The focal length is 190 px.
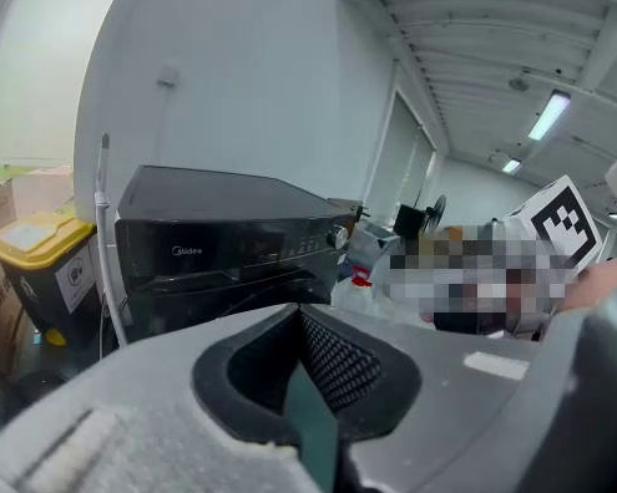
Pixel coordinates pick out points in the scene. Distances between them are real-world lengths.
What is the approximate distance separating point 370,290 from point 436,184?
4.819m

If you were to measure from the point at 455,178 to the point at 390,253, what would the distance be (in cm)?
421.4

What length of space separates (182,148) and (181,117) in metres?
0.149

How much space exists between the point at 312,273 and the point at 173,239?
0.362 metres

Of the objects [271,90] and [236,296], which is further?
[271,90]

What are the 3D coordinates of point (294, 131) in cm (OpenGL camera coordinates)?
(-8.2, 74.6, -107.4)

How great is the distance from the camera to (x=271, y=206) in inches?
16.45

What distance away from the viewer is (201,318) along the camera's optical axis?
343 millimetres

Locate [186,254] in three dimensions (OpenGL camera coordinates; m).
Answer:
(-0.190, -0.018, -0.264)

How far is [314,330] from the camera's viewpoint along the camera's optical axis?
0.097 metres

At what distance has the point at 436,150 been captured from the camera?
393.1 centimetres

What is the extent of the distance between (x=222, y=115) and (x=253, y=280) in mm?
867

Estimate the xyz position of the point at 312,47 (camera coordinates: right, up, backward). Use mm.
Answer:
(52, 1278, -819)

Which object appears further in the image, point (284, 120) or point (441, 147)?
point (441, 147)

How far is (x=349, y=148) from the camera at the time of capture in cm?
154.1

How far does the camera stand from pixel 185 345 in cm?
6.8

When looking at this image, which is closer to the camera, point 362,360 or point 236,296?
point 362,360

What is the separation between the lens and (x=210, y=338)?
0.248 feet

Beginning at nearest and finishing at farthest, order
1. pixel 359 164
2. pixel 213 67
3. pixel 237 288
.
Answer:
1. pixel 237 288
2. pixel 213 67
3. pixel 359 164

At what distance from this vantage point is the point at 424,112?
2516 millimetres

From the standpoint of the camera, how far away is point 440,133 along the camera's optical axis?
3.271 metres

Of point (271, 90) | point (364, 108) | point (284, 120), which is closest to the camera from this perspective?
point (271, 90)

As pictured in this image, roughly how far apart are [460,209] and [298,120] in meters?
5.033
